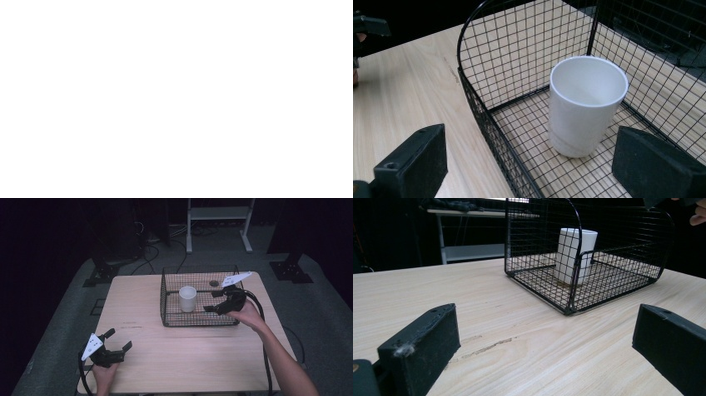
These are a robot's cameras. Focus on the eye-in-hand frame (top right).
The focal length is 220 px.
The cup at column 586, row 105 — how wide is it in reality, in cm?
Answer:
Around 6.3cm, I'd say.
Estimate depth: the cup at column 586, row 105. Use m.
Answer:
Approximately 0.187m.
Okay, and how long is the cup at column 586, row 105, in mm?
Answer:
114mm end to end.
